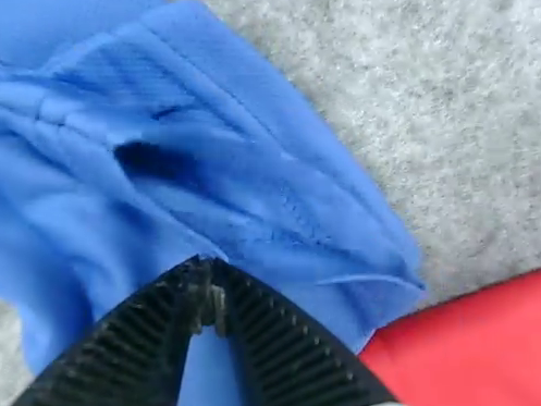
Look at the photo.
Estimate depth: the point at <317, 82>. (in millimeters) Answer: 134
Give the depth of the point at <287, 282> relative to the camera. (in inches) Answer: 5.6
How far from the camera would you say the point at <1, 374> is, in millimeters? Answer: 160
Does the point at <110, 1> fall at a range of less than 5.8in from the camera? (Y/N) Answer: Y
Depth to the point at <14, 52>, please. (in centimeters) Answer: 11.7
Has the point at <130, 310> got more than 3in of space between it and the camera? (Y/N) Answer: Y
